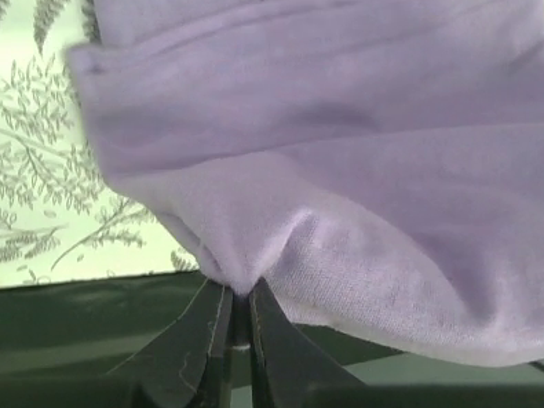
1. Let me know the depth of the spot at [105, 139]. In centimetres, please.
24.1 centimetres.
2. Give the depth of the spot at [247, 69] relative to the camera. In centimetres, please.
25.0 centimetres.
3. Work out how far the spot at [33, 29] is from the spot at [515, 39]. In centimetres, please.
22.4 centimetres.
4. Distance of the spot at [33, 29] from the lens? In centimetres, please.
21.8 centimetres.
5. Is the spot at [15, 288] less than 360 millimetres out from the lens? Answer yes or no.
Yes.
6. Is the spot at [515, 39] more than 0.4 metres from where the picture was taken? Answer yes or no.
No.
